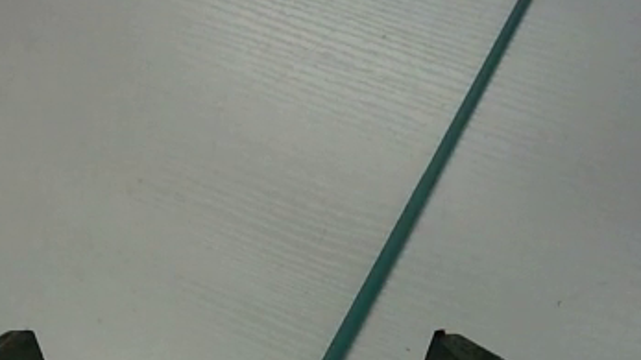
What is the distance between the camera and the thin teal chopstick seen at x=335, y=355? 320 mm
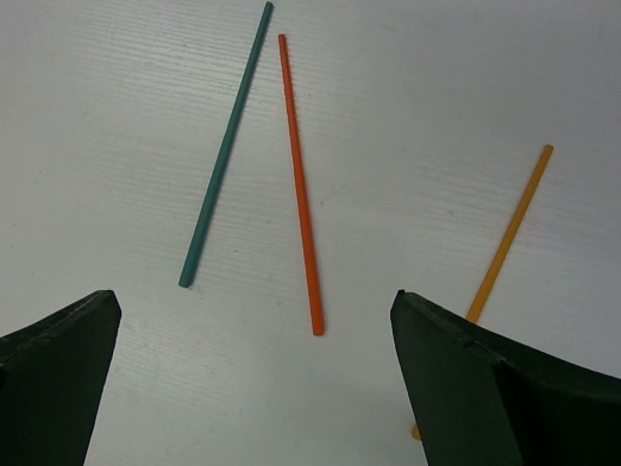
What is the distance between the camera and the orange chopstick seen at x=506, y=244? 266 mm
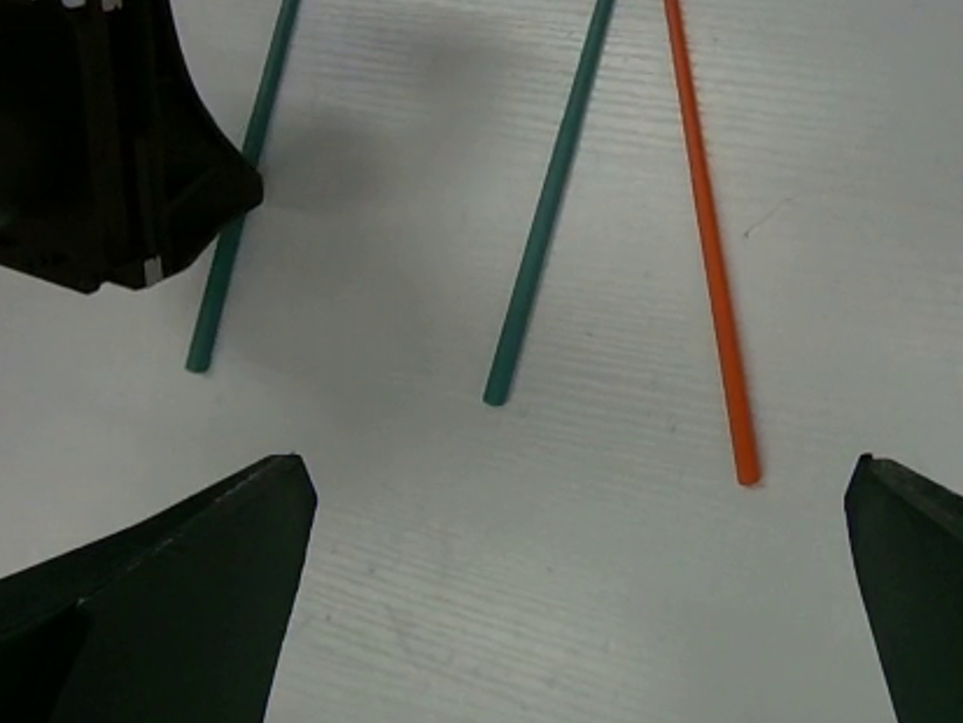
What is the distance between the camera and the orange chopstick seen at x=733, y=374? 301 mm
